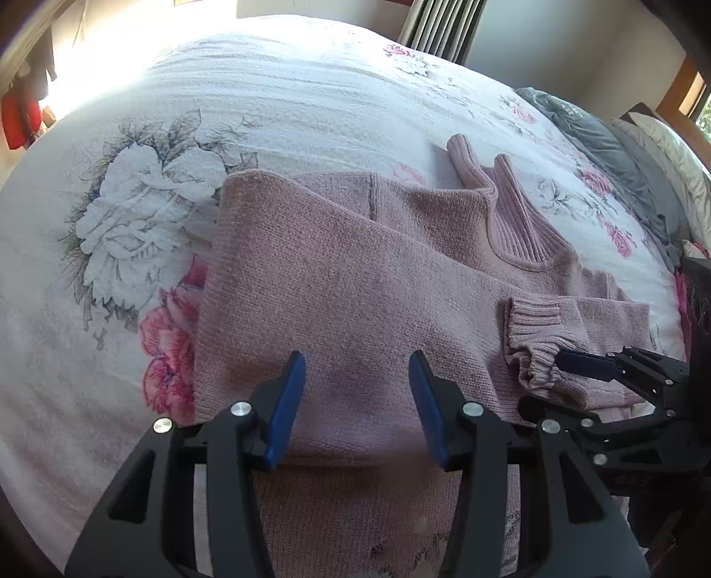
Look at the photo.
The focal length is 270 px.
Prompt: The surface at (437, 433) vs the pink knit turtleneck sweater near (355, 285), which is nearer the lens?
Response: surface at (437, 433)

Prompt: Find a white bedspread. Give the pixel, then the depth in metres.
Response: (267, 97), 0.230 meters

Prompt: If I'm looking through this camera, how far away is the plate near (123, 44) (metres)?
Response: Not in this picture.

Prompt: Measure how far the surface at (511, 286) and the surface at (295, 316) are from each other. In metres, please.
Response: 0.176

